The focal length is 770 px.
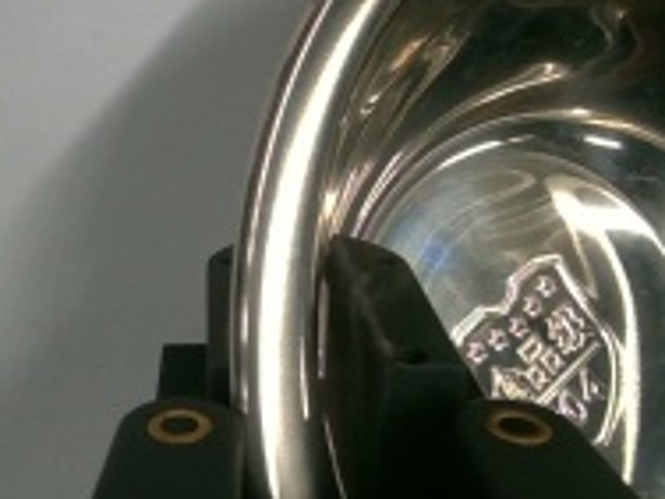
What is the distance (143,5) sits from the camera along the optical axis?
0.116 metres

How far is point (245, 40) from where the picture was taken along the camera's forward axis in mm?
122

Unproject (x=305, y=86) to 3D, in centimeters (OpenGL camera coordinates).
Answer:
(-0.3, 1.6, -7.6)

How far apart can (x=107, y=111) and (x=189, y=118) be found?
12 millimetres

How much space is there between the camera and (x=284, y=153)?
7.4 centimetres

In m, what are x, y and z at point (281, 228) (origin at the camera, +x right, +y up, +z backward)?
(-0.005, 0.002, -0.074)

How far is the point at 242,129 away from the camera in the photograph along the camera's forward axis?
0.120 meters

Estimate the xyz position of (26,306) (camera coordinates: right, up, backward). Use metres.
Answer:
(-0.043, -0.008, -0.102)

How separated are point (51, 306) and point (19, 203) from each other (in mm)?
15

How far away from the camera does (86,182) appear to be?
108 mm

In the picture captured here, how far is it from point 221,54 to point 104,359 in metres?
0.051

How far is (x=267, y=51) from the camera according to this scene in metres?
0.124

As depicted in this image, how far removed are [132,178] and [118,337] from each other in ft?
0.077

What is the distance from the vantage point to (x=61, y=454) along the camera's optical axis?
0.101 m

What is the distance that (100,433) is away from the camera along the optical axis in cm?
10.4

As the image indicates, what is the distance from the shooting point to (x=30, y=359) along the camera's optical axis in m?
0.102
